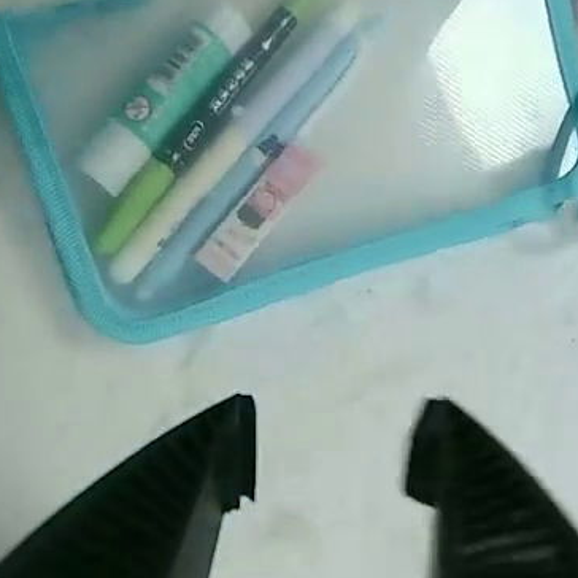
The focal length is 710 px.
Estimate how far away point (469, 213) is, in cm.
29.4
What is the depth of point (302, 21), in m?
0.284
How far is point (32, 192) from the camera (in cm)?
27.1
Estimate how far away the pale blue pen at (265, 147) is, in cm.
28.4
